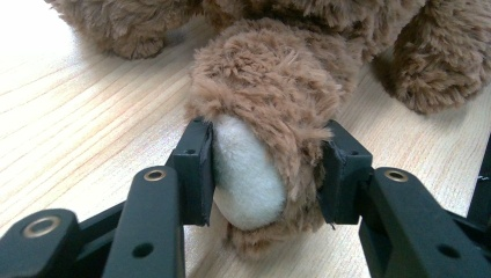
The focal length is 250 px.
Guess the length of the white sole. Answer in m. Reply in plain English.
Maybe 0.036 m.
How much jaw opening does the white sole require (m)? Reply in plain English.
I'd estimate 0.021 m.
